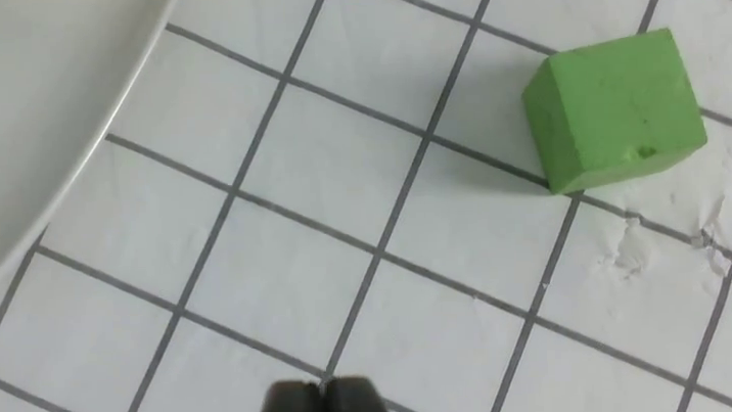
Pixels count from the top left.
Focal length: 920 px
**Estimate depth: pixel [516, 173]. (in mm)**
About 272 millimeters.

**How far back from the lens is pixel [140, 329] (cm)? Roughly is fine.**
Somewhere near 25 centimeters.

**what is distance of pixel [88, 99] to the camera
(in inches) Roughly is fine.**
Maybe 10 inches.

